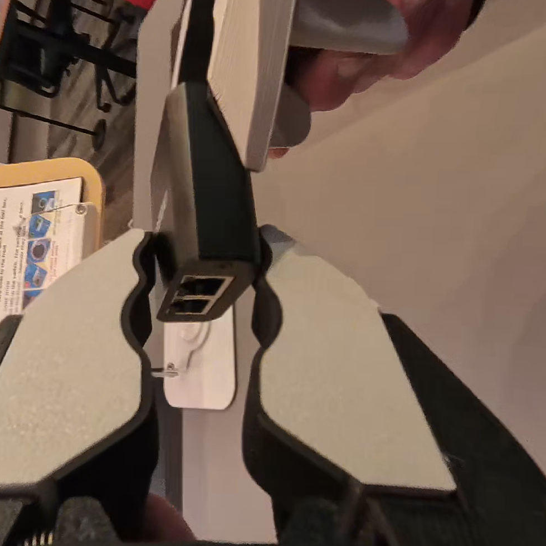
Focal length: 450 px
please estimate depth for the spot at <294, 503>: About 7.4 cm.
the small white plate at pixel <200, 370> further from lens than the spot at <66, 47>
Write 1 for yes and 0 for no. 0
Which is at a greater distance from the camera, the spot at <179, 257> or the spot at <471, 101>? The spot at <471, 101> is further away.
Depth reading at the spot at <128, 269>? Roughly 10.2 cm from the viewpoint.
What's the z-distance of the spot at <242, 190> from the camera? It's 11.0 cm away.
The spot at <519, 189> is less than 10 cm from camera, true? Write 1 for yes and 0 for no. 0
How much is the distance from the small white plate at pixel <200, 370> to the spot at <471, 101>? Estimated: 39.7 cm.
